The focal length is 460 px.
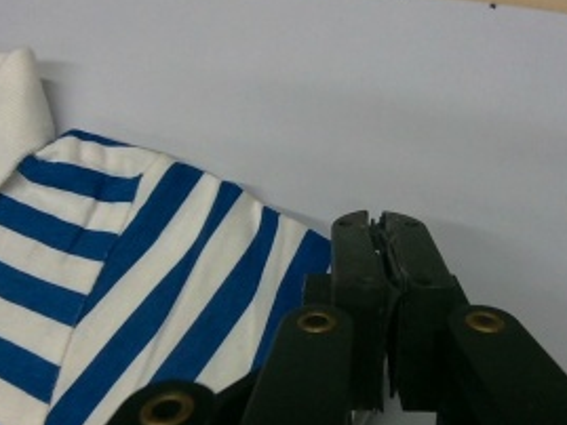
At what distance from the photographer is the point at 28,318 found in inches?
5.33

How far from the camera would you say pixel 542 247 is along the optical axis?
4.56 inches

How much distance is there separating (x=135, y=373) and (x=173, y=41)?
114 mm

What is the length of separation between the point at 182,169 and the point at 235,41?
0.05 m

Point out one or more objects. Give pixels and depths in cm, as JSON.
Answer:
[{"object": "striped sleeve", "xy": [152, 276], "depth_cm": 13.3}]

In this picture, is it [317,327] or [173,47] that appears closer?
[317,327]

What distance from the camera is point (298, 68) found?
0.15m

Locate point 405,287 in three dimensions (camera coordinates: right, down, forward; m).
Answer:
(0.019, 0.012, 0.070)

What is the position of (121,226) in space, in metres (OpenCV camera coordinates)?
(-0.047, 0.004, 0.140)

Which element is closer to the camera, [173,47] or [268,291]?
[268,291]

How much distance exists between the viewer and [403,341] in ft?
0.23

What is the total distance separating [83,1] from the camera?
190 mm

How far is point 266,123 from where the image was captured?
0.488 feet

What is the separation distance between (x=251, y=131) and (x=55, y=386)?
90 mm

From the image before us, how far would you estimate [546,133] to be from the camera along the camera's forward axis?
128 mm

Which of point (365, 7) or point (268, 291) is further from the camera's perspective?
point (365, 7)

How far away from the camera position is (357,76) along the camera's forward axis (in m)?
0.15

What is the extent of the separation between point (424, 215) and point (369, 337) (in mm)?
63
